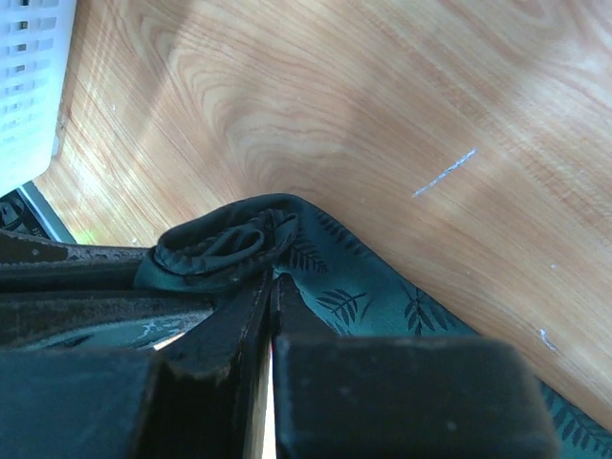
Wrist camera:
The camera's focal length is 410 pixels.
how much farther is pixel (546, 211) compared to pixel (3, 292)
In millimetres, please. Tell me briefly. Measured from the camera, pixel (546, 211) sits behind pixel (3, 292) by 26mm.
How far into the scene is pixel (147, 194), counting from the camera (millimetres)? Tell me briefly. Seen from the camera, pixel (147, 194) lies at a depth of 209mm.
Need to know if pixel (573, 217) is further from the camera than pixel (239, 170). no
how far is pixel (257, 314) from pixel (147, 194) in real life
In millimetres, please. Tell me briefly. Taking depth into account, pixel (147, 194) and pixel (257, 314) are 133mm apart.
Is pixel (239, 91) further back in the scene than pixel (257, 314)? yes
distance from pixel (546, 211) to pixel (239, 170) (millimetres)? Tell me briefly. The actual distance between pixel (546, 211) and pixel (239, 170) is close to 108mm.
